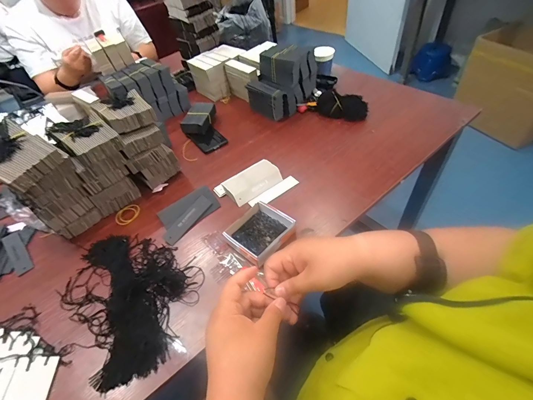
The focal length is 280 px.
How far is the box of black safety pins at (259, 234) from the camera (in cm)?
56.5
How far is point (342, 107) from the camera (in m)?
0.786
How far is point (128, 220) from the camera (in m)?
0.665
